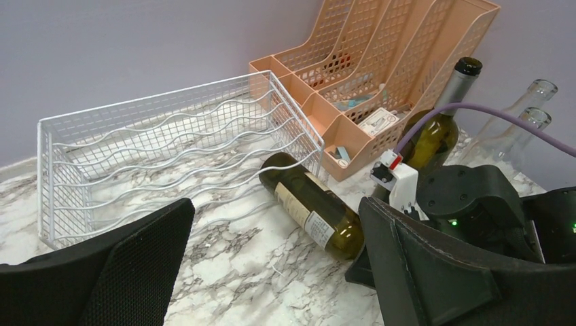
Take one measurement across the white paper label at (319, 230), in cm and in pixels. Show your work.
True span ~ 4.2 cm
Edges: (307, 219), (329, 239)
Apparent span = sqrt((329 - 307)**2 + (239 - 219)**2) = 30 px
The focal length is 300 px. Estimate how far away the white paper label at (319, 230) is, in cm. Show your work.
Depth = focal length * true span / apparent span = 300 * 4.2 / 30 = 42.0 cm
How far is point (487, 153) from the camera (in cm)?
40.4
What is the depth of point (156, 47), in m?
0.55
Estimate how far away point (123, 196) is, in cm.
52.3
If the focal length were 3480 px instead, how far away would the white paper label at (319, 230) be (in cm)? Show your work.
Depth = focal length * true span / apparent span = 3480 * 4.2 / 30 = 487.2 cm
